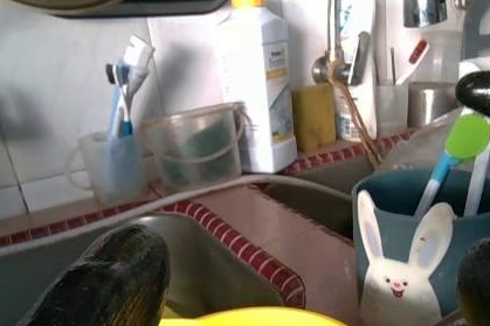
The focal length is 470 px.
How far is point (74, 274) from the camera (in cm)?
7.4
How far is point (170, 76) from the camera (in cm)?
61.8
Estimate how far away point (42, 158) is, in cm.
56.6
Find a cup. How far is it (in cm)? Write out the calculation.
Position in the image: (112, 161)
Opposite edges: (96, 132), (112, 204)
Span in pixels = √((112 − 96)² + (204 − 132)²) = 74 px
Actual span ≈ 9.2 cm
Distance = focal length × actual span ÷ span in pixels = 470 × 9.2 ÷ 74 = 58.4 cm
